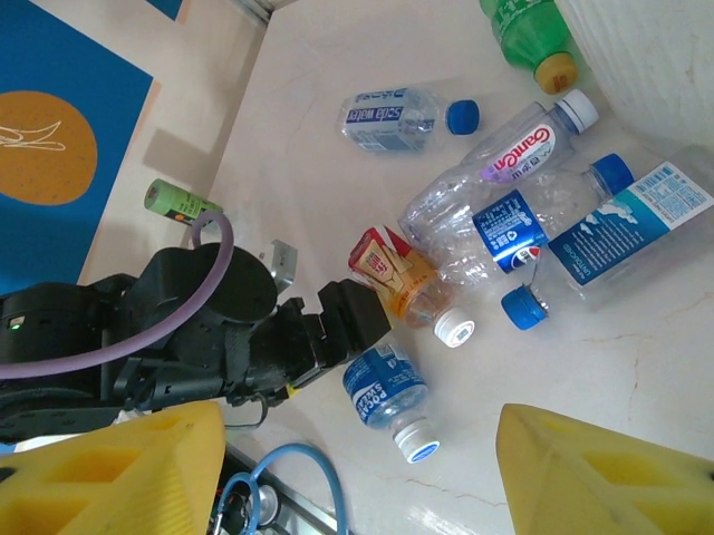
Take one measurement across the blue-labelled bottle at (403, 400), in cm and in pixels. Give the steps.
Real size: about 5.8 cm
Edge pixels: (365, 423), (425, 387)
Size in the image = sqrt((425 - 365)^2 + (423 - 387)^2) = 70 px
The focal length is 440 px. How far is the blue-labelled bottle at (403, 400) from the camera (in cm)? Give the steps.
Distance from the camera = focal length * real size / size in the image = 440 * 5.8 / 70 = 36.5 cm
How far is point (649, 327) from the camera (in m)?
0.302
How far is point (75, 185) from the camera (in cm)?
66.6
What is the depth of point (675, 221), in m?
0.267
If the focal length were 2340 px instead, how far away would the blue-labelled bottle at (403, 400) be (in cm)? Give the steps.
Distance from the camera = focal length * real size / size in the image = 2340 * 5.8 / 70 = 193.9 cm
